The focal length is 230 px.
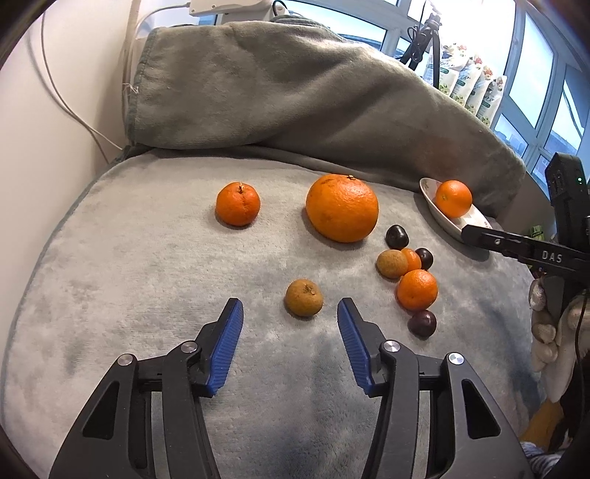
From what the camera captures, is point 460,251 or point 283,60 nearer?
point 283,60

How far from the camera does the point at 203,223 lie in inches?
7.72

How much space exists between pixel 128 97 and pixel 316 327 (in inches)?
12.88

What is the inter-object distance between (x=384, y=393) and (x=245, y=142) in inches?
11.97

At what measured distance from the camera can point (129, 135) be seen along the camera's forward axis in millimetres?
211

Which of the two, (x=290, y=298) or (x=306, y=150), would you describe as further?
(x=306, y=150)

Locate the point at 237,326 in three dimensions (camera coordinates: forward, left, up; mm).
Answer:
(111, 28, -43)

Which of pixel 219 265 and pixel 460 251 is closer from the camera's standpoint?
pixel 219 265

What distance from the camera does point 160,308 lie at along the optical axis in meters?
0.130

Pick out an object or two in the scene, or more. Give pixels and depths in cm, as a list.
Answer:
- brown longan (304, 297): 14.7 cm
- blanket (148, 265): 15.0 cm
- mandarin (238, 203): 19.3 cm

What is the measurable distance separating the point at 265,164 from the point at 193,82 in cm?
15.4

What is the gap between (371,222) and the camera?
7.81 inches

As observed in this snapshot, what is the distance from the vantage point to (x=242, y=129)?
0.846 ft

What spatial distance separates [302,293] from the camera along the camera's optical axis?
149mm

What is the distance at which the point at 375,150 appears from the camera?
12.12 inches

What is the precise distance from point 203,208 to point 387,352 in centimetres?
19.9

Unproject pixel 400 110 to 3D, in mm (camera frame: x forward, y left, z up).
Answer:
(260, -160, 196)

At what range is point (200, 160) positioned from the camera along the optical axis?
27.2cm
